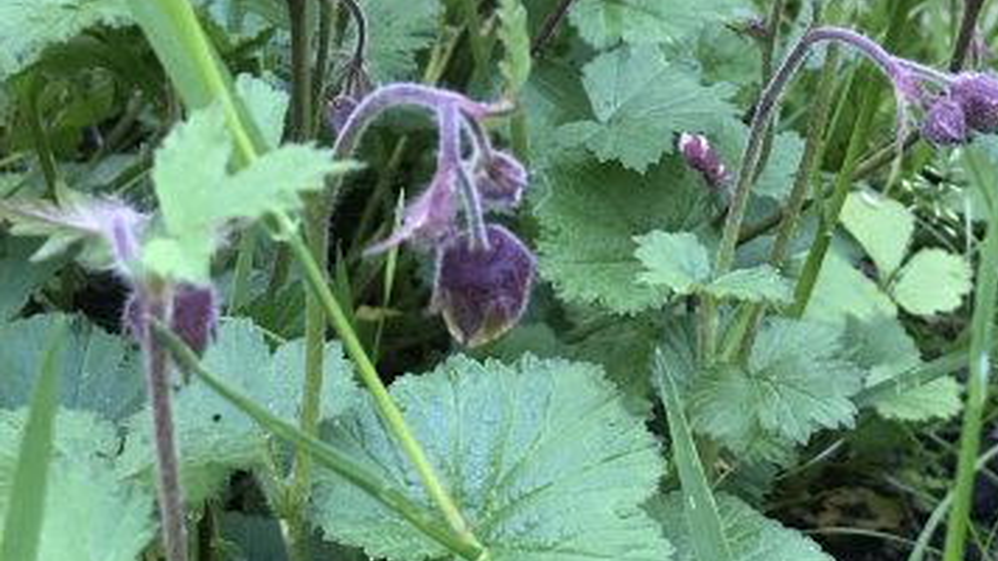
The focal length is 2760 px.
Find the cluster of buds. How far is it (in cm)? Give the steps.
Position in the image: (463, 220)
Endpoints: (433, 91), (494, 338)
Span in the image = √((494 − 433)² + (338 − 91)²) = 254 px
Actual span ≈ 3.1 cm
Depth = focal length × actual span / span in the image = 2760 × 3.1 / 254 = 33.7 cm
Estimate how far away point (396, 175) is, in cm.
47.8
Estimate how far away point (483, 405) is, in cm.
38.5
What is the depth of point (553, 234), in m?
0.43
